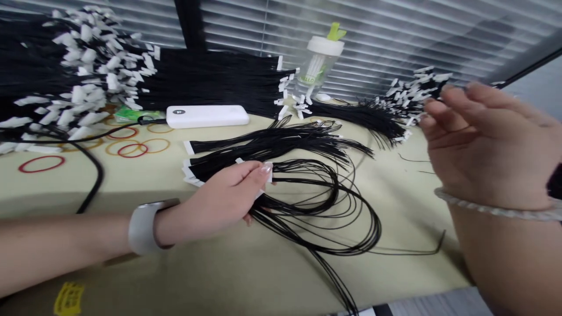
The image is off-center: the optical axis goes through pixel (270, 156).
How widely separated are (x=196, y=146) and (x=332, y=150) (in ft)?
0.859

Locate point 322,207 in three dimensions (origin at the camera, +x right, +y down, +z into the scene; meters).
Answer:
(0.066, 0.087, 0.184)

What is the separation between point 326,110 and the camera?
0.386 meters

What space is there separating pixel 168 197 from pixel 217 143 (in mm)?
131

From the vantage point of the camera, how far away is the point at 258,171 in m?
0.155

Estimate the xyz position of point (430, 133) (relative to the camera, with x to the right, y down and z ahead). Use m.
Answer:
(0.188, -0.036, 0.170)

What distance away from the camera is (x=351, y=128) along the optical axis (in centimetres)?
37.8

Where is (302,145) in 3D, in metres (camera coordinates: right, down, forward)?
(0.062, -0.030, 0.288)

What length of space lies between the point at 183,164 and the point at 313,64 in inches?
17.48

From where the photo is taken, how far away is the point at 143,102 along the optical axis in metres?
0.280

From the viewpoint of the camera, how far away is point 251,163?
0.550 ft

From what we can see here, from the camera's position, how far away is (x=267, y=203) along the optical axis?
158 mm

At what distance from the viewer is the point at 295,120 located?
372 millimetres

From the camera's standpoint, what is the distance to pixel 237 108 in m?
0.315

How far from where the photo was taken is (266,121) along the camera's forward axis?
346 millimetres

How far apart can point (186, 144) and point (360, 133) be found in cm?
39.4
